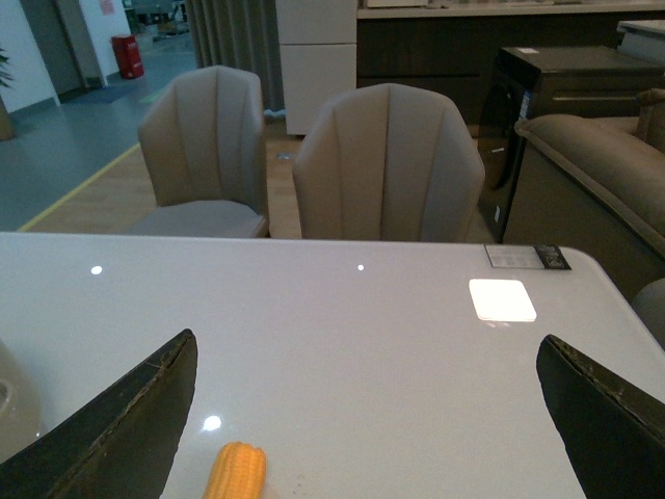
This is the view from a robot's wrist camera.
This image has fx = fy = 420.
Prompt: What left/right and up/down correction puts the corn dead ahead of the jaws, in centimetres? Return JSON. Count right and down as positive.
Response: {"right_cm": -9.4, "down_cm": 28.8}

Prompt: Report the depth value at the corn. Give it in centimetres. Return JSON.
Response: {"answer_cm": 37.6}

